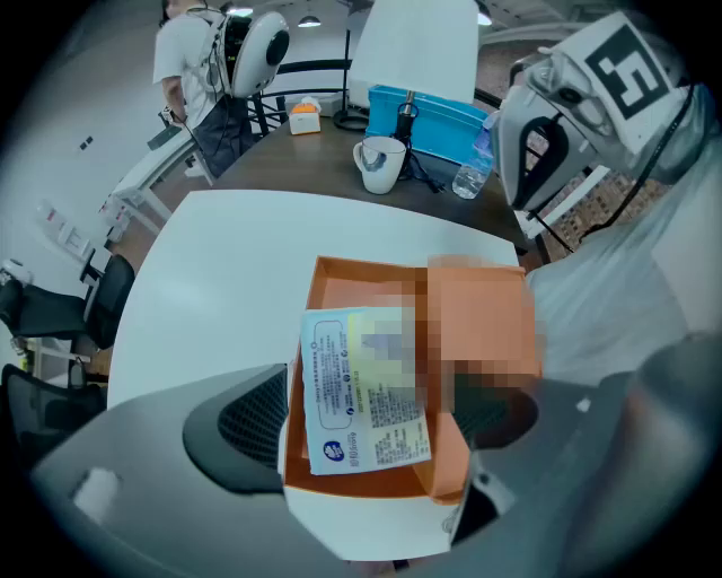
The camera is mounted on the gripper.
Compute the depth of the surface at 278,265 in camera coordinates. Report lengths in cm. It's about 20.4 cm away.
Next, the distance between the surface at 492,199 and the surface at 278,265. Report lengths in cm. The distance is about 52.1 cm.
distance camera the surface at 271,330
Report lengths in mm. Approximately 172 mm.
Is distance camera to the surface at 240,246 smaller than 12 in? yes
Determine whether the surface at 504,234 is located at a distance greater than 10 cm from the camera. yes
